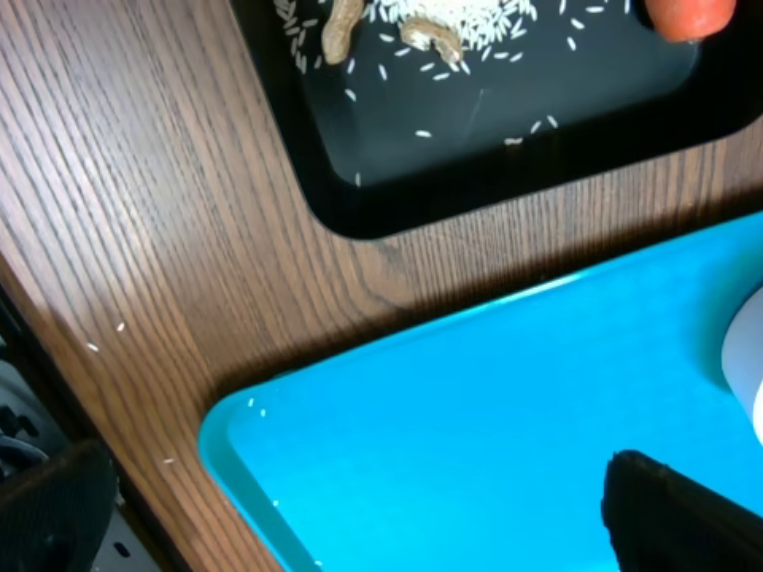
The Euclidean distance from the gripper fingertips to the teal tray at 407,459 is 25.0 centimetres.
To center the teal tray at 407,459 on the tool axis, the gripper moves 3.0 centimetres to the right and 17.3 centimetres down.
